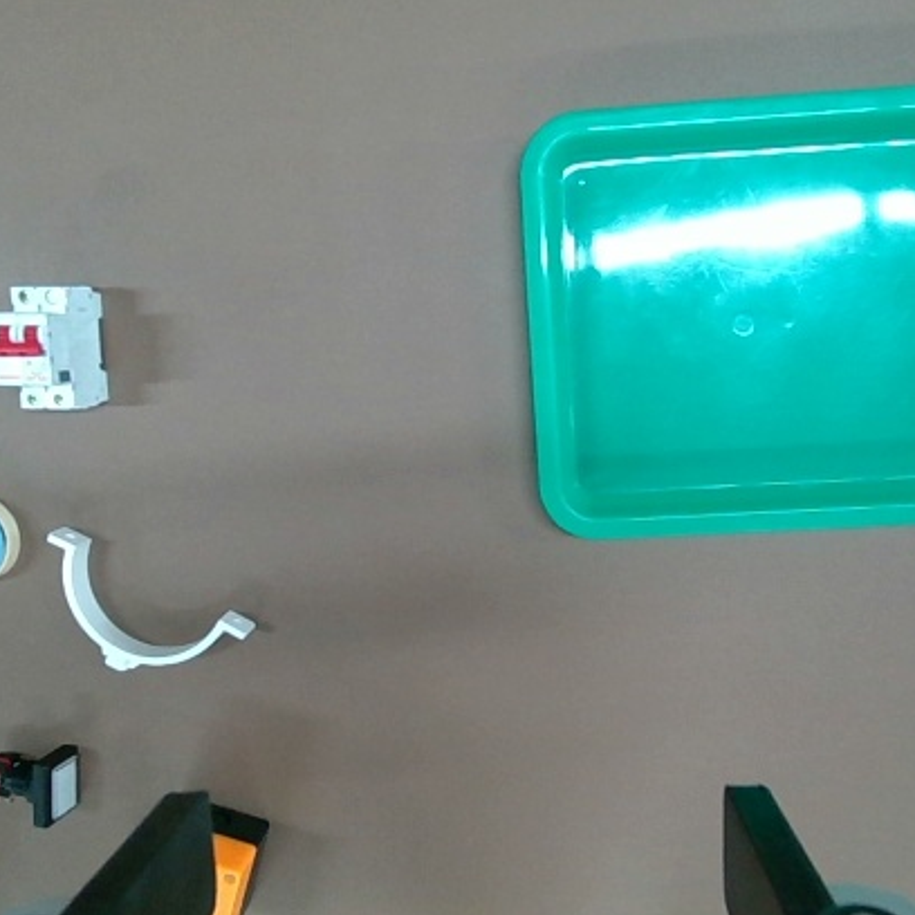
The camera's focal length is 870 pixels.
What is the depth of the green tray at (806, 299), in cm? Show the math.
Real size ≈ 26.2 cm
Opposite edges: (799, 96), (823, 525)
Size in the image = √((823 - 799)² + (525 - 96)²) = 430 px
Depth = focal length × real size / size in the image = 870 × 26.2 / 430 = 53.0 cm
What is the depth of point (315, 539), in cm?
60.4
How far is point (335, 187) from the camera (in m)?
0.559
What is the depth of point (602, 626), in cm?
60.3
